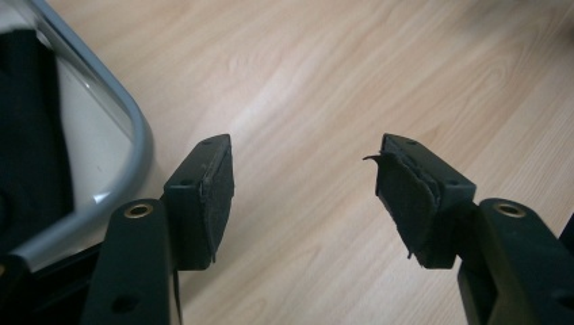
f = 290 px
[request] how far away is the glove near (27, 136) from pixel (48, 81)
In centimetres, please.
[reply] about 4.7 centimetres
[request] depth from camera for pixel (87, 64)
In centimetres, please.
[reply] about 23.4 centimetres
[request] Report the depth value at the glove near (27, 136). In centimetres, please.
[reply] about 19.9 centimetres
[request] Straight-line distance, pixel (294, 98) to pixel (98, 98), in centimetres?
[reply] about 15.2 centimetres
[request] Find the distance between pixel (294, 98) and the camera. In centimetres, please.
[reply] about 24.4 centimetres
